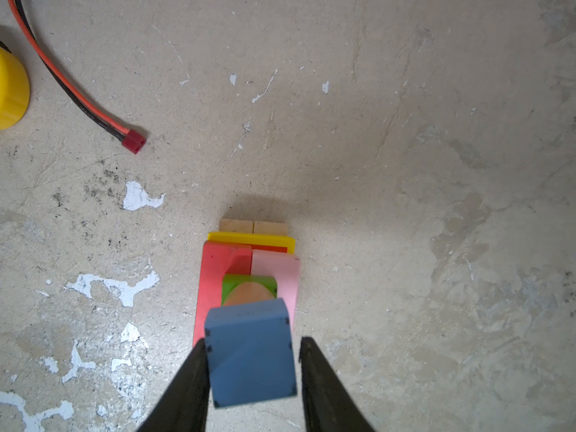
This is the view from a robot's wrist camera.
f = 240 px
> Suppose someone at the camera is told the red plug is rightward of the blue block at [251, 366]. Were they told the truth?
No
> From the camera's view, can you rule out the blue block at [251, 366] being to the right of the red plug?
No
> If the red plug were moved to exactly where the blue block at [251, 366] is, would it look bigger in the photo?
Yes
